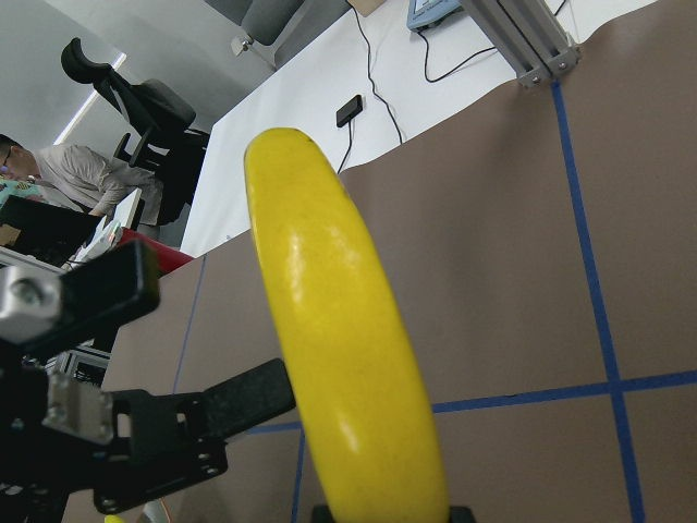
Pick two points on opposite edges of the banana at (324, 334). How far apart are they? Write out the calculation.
True span: about 3.6 cm
Opposite edges: (281, 347), (398, 314)
Span in pixels = sqrt((398 - 281)^2 + (347 - 314)^2) = 122 px
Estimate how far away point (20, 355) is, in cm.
13.8
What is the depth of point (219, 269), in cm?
104.6
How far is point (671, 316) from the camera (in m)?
0.414
